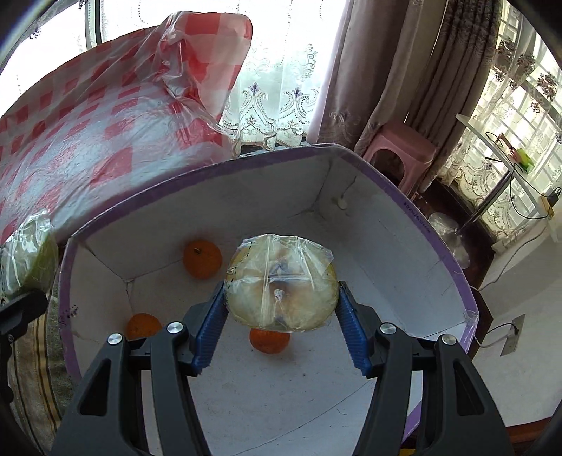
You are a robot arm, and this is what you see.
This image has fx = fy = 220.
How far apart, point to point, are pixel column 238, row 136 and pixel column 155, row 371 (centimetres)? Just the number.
109.3
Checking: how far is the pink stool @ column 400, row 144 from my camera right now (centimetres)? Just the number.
79.7
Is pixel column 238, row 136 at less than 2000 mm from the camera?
Yes
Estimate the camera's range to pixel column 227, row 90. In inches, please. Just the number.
12.8
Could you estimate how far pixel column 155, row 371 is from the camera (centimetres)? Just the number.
4.9
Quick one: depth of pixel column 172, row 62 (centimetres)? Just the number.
27.5
